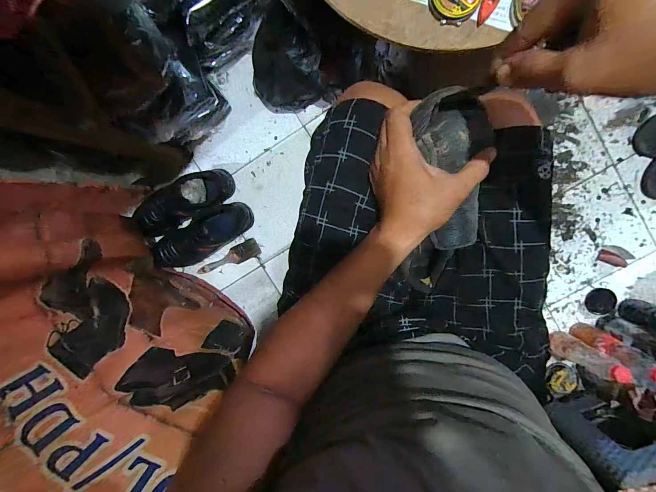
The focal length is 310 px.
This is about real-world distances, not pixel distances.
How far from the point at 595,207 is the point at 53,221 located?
1.15 m

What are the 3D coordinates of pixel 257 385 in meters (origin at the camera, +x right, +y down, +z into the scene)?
(-0.076, 0.151, 0.336)

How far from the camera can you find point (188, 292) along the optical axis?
31.76 inches

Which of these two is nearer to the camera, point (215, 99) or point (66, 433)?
point (66, 433)

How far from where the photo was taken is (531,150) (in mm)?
347

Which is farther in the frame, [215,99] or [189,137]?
[189,137]

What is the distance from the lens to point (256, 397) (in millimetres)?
327

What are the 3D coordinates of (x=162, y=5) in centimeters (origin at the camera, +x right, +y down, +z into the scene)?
(-30.8, -44.8, 58.1)

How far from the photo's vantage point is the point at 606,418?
823 mm

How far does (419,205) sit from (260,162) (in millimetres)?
630

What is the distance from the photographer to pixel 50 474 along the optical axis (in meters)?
0.37

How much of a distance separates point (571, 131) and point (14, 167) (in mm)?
1146

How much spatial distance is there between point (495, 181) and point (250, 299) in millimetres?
724

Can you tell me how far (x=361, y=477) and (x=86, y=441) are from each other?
1.413 ft

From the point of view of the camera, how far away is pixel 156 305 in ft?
2.31

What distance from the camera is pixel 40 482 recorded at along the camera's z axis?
0.35 m

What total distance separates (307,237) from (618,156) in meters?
0.86

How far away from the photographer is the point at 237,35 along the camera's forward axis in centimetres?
73.1

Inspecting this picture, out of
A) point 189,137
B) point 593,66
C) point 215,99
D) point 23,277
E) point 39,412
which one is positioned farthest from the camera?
point 189,137

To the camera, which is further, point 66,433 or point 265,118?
point 265,118

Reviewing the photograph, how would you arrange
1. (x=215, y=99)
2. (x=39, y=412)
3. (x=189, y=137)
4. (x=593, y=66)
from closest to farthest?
(x=593, y=66)
(x=39, y=412)
(x=215, y=99)
(x=189, y=137)

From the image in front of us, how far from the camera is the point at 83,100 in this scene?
1.756ft

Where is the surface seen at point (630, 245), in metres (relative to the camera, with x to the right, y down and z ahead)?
(0.772, -0.002, 0.796)
